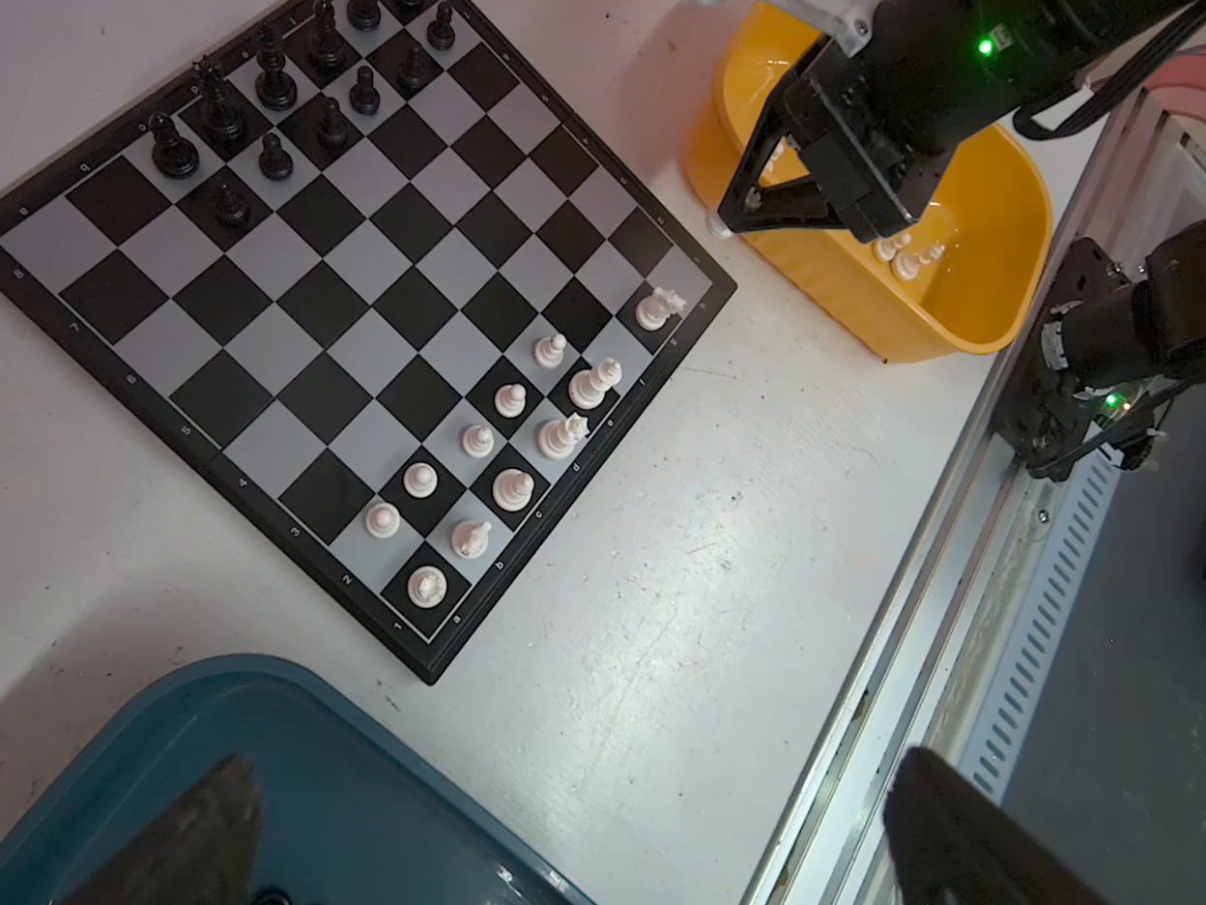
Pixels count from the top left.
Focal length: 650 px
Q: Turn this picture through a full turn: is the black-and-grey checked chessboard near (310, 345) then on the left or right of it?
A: Left.
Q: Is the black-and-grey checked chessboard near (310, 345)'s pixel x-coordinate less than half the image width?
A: Yes.
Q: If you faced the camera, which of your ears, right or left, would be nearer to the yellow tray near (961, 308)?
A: Left.
